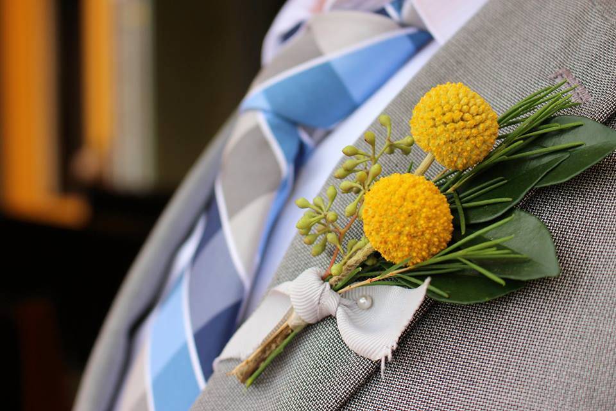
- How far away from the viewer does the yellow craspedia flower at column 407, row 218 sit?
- 27 centimeters
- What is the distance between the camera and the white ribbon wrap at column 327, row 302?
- 30 centimeters
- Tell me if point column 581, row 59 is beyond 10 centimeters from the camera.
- yes
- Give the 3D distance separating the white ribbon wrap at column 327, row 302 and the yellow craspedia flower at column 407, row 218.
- 5 centimeters
